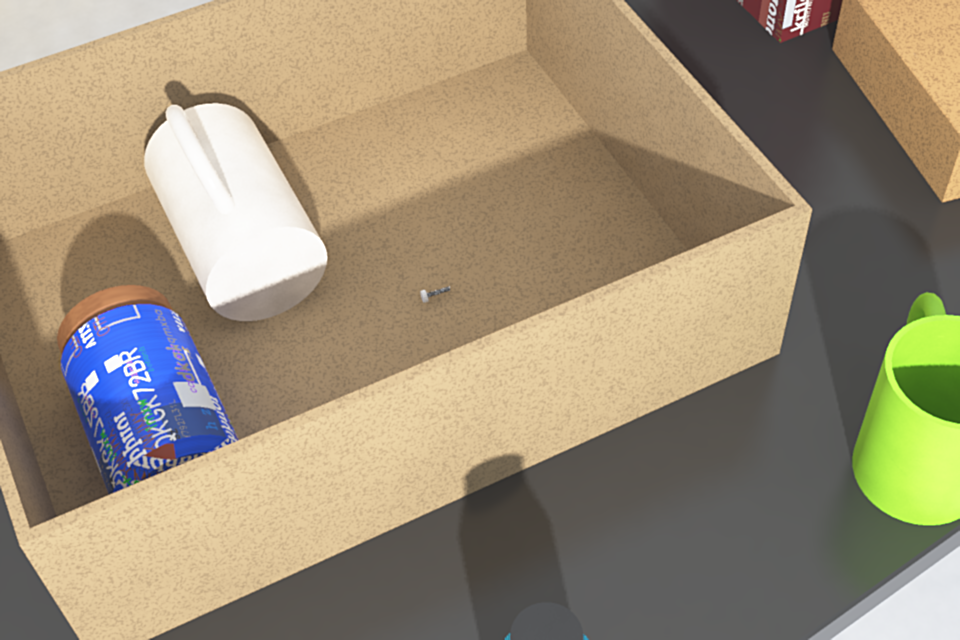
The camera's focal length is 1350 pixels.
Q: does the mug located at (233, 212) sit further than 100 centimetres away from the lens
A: no
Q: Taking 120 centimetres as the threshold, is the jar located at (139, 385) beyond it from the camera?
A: no
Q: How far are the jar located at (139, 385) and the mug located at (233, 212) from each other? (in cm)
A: I'd say 11.9 centimetres.
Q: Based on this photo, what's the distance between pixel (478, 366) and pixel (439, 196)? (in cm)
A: Roughly 23.5 centimetres.
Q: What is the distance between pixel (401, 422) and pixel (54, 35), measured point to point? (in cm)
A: Just about 174.4 centimetres.
